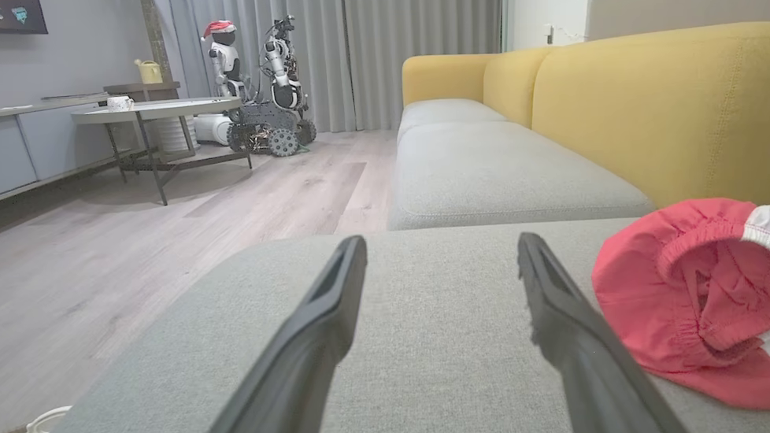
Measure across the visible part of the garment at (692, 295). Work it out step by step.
Physical size ≈ 14.1 cm
Edge pixels: (685, 201), (701, 391)
Size in the image = √((701 - 685)² + (391 - 201)²) = 191 px
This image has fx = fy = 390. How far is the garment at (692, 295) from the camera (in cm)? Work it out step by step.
Distance = focal length × physical size / size in the image = 390 × 14.1 / 191 = 28.8 cm
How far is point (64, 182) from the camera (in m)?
2.25
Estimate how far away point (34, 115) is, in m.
1.69
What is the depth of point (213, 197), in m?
1.94
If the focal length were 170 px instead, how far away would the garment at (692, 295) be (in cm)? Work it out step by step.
Distance = focal length × physical size / size in the image = 170 × 14.1 / 191 = 12.5 cm
